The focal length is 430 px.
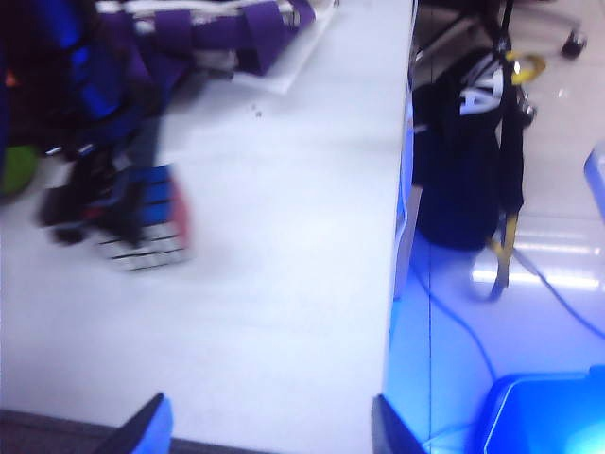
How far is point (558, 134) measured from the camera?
1366 millimetres

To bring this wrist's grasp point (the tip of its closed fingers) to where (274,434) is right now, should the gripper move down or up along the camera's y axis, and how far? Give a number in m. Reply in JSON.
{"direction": "down", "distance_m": 0.102}

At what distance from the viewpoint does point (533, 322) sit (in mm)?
1084

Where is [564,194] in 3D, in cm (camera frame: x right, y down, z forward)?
(74.1, -9.9, 125.8)

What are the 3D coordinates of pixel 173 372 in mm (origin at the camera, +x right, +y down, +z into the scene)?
(-102, 107, 320)

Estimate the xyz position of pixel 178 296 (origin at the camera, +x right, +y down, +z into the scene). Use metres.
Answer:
(-0.108, 0.056, 0.350)

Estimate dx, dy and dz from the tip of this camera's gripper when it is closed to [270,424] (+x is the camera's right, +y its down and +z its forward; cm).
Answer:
(-1.8, 9.6, 20.0)

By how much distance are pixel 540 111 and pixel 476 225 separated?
59.5cm

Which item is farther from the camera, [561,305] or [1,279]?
[561,305]

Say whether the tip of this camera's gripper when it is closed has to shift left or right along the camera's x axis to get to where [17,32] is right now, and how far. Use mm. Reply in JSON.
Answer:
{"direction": "left", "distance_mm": 125}

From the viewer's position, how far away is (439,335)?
108.7 cm

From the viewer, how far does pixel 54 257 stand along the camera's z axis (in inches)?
14.99

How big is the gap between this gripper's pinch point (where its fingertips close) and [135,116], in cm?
22.1

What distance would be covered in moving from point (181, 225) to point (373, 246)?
15.9 centimetres

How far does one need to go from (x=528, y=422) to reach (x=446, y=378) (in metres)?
0.242

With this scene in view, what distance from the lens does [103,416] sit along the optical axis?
308mm

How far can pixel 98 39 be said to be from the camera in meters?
0.221

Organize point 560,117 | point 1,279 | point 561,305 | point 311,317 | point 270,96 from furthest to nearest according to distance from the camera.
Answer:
point 560,117, point 561,305, point 270,96, point 1,279, point 311,317

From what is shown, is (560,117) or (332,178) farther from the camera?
(560,117)

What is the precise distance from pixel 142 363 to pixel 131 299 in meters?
0.056

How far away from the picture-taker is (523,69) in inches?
35.10

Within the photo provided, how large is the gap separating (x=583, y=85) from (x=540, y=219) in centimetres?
57.9

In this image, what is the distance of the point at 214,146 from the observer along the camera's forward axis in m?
0.429

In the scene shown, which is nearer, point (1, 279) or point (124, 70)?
point (124, 70)

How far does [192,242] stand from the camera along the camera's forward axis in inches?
14.75

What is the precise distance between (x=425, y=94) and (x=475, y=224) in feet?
1.148

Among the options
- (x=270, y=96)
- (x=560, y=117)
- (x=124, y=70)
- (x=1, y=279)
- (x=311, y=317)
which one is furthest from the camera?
(x=560, y=117)
